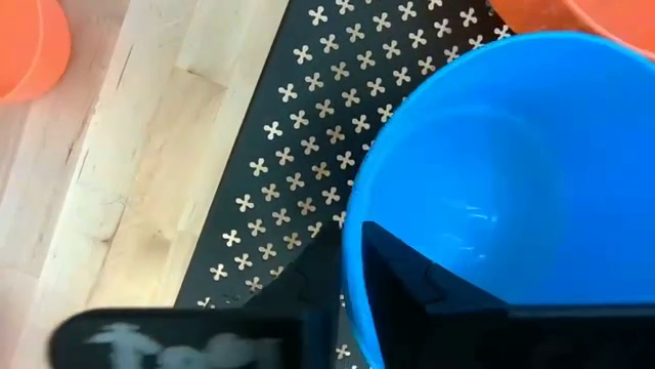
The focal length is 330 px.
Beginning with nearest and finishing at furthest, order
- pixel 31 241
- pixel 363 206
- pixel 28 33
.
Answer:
pixel 363 206 → pixel 28 33 → pixel 31 241

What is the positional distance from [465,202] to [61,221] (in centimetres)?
30.1

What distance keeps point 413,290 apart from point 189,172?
240mm

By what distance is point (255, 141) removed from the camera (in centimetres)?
13.7

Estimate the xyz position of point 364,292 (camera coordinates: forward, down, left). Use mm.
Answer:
(90, 29, -10)

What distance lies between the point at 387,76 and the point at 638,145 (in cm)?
8.6

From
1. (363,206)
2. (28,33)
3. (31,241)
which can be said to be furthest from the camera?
(31,241)

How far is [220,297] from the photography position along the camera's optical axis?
0.144 m

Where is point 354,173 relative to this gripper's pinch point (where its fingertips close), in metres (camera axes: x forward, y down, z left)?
(0.031, -0.023, -0.001)

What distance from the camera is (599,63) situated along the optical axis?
93 millimetres

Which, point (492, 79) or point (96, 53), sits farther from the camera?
point (96, 53)

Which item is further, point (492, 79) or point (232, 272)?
point (232, 272)

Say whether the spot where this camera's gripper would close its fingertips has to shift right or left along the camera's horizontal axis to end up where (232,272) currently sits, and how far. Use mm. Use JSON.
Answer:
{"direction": "left", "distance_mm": 51}

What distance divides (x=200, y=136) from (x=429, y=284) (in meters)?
0.238

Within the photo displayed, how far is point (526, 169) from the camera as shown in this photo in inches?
4.97

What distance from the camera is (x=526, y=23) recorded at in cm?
12.5

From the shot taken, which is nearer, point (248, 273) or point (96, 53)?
point (248, 273)

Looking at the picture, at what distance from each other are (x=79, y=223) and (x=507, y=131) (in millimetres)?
308

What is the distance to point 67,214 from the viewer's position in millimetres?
266

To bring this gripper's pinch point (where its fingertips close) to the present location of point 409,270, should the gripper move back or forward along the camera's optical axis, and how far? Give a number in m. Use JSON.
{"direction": "back", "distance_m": 0.036}

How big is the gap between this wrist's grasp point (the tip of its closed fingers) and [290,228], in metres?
0.042

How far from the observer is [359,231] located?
8.9 cm

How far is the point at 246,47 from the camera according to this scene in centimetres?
25.8

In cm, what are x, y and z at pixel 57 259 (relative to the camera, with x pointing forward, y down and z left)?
(27.0, 6.2, 21.9)

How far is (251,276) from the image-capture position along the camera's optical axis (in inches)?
5.68

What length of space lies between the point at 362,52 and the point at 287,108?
0.038 metres

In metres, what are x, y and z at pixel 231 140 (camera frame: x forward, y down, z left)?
(0.267, -0.034, 0.075)
